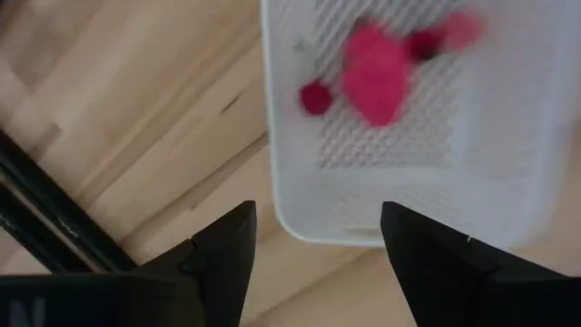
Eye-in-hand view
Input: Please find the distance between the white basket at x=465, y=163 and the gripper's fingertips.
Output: Estimated at 0.186 meters.
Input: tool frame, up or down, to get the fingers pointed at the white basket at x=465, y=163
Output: For pointing at the white basket at x=465, y=163, the required vertical shift in the gripper frame is down.
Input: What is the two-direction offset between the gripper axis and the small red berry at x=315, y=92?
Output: It's 0.007 meters to the right and 0.032 meters up.
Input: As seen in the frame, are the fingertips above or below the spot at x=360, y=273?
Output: The fingertips appear above the spot at x=360, y=273 in the frame.
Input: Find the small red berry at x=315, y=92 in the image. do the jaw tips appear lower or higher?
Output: The jaw tips are lower in the image.
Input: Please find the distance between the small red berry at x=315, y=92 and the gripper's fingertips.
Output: Estimated at 0.140 meters.
